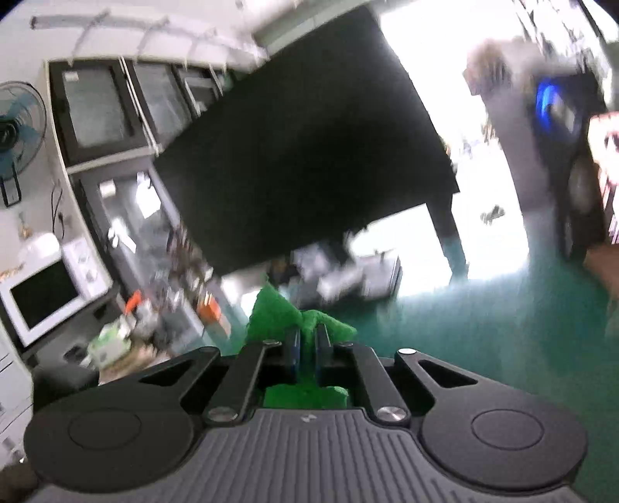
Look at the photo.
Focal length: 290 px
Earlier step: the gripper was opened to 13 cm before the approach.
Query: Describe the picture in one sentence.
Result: A dark gripper holds or reaches for a bright green cloth over a glossy green surface, with a large black panel, a white microwave and a fan in the tilted room behind.
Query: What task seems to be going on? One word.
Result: Grasping
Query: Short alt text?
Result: Gripper at a green cloth
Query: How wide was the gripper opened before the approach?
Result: It was opened to 13 cm.
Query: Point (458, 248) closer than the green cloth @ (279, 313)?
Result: nope
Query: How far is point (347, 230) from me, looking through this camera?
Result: That's 45.6 centimeters.
